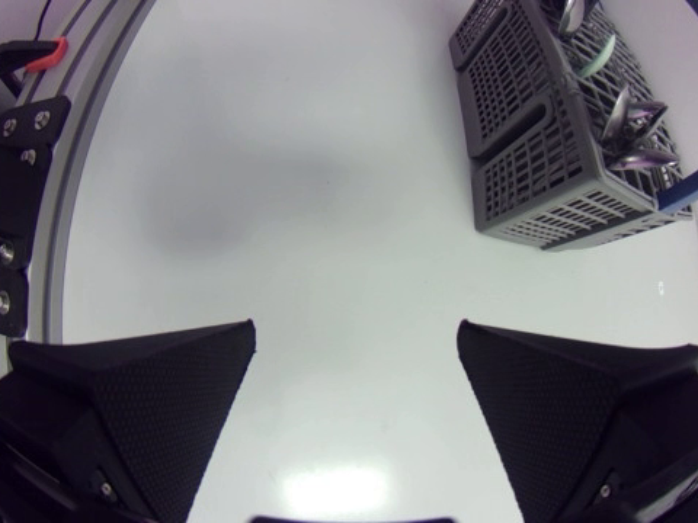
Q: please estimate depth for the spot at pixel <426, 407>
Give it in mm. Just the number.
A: 199
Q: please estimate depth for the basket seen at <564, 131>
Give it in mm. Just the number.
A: 138
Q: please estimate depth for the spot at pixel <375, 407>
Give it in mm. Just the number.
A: 193
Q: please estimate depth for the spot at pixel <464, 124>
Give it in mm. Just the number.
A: 244
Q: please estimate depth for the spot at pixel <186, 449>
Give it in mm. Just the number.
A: 70
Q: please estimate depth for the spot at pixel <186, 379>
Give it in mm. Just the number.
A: 72
